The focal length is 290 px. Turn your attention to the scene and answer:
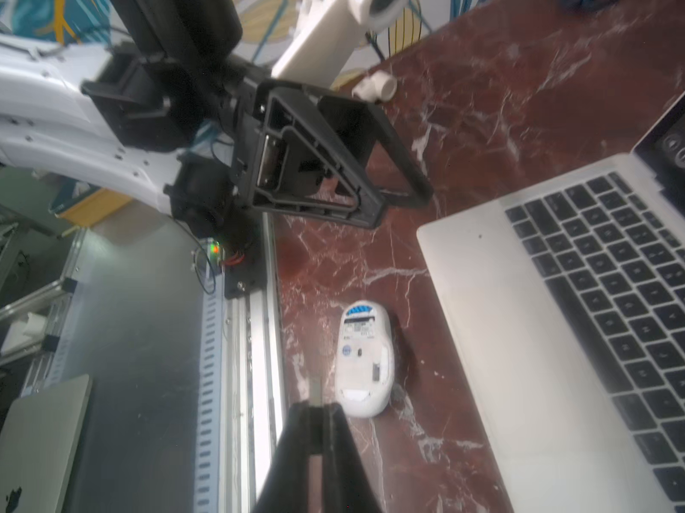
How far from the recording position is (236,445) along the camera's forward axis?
33.5cm

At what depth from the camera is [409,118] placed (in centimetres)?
45.6

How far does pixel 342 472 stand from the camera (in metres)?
0.066

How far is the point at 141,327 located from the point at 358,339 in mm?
404

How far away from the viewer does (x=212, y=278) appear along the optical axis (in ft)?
1.516

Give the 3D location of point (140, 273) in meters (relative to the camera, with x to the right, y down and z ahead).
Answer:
(-0.403, 0.032, 0.536)

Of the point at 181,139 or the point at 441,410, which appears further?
the point at 441,410

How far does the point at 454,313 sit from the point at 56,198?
0.958 metres

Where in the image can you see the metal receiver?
(316,387)

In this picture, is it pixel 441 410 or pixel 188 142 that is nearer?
pixel 188 142

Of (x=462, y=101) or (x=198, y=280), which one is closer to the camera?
(x=462, y=101)

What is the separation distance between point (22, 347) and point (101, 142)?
558 mm

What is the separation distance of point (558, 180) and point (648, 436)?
220 mm

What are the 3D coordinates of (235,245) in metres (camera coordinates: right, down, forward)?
(-0.168, -0.016, 0.433)

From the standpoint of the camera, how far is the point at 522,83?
0.408 m

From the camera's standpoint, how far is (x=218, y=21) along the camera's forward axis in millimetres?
177

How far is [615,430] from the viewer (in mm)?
239

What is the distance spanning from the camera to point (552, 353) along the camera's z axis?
27.1 centimetres
